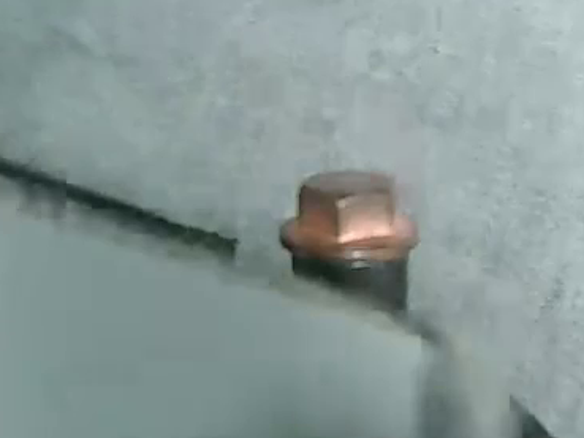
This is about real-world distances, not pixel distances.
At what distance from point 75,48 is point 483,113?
0.176 metres

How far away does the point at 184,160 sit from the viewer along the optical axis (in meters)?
0.273

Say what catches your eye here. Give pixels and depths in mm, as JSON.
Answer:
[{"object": "black cylindrical sleeve", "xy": [350, 283], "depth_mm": 95}, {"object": "copper-coloured hex-head bolt", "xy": [347, 219], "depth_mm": 92}]

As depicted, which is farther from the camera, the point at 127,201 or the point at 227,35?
the point at 227,35

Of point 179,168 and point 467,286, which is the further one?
point 179,168

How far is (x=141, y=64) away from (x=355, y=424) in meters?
0.254

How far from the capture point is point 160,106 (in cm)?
29.4

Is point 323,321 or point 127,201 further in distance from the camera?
point 127,201

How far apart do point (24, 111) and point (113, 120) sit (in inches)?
1.27

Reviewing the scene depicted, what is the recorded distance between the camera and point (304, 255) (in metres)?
0.097

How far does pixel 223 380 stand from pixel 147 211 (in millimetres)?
184

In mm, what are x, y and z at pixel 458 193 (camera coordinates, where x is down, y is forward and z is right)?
(-10, 270, 64)

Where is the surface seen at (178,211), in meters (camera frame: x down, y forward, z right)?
(-0.003, 0.256, -0.039)

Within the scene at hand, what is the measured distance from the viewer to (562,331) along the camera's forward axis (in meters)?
0.228

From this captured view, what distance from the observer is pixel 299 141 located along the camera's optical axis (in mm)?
285

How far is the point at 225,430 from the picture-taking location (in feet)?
0.248

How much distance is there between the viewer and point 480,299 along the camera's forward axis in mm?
235

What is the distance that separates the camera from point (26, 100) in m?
0.291
